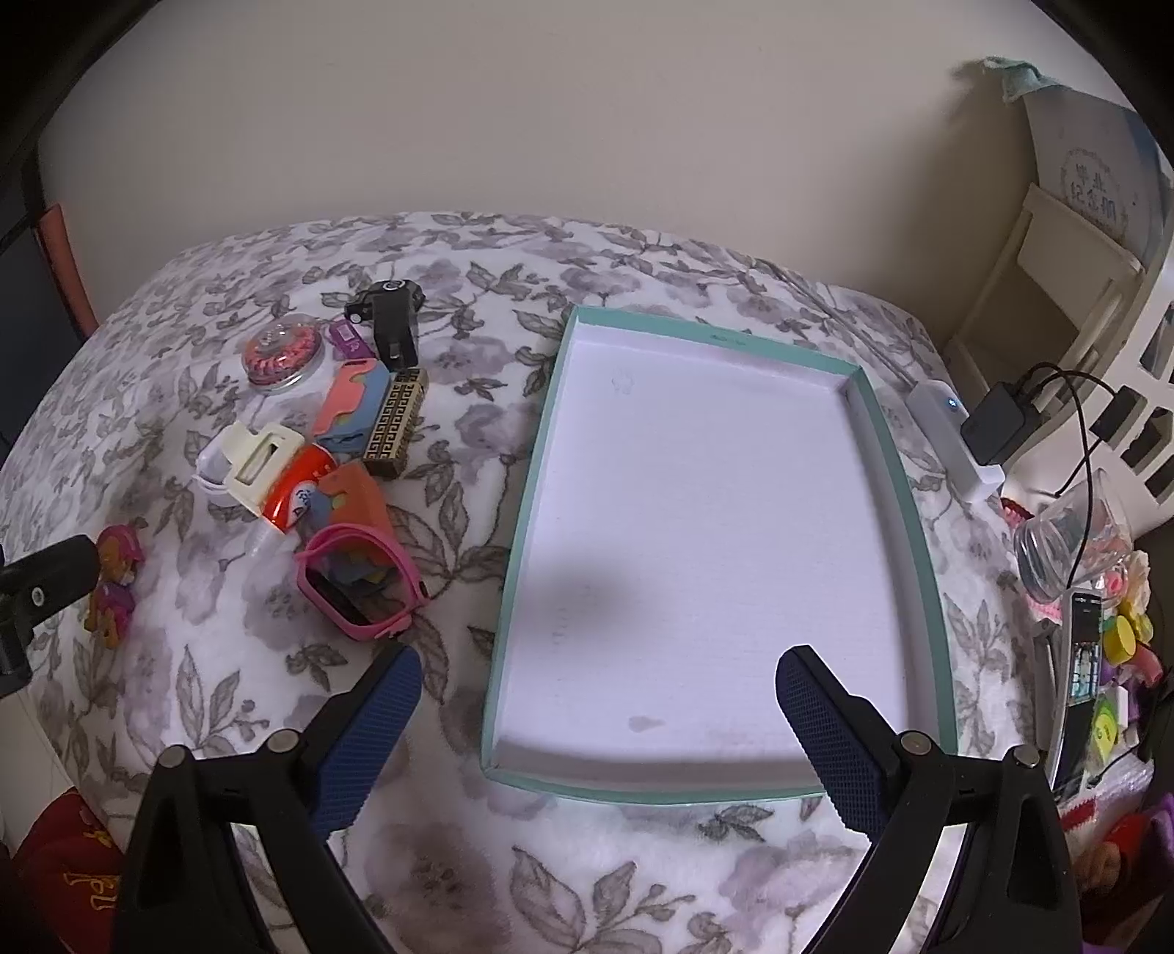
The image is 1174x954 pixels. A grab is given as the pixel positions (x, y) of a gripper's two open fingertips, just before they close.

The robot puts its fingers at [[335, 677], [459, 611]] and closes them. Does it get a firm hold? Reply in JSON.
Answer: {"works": false, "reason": "slips"}

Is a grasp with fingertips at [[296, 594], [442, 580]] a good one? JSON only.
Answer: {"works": true}

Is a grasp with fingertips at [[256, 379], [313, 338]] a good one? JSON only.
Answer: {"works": false, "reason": "too_narrow"}

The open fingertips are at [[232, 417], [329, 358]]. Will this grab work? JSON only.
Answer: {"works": false, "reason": "slips"}

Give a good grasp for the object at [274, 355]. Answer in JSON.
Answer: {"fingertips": [[241, 388], [332, 332]]}

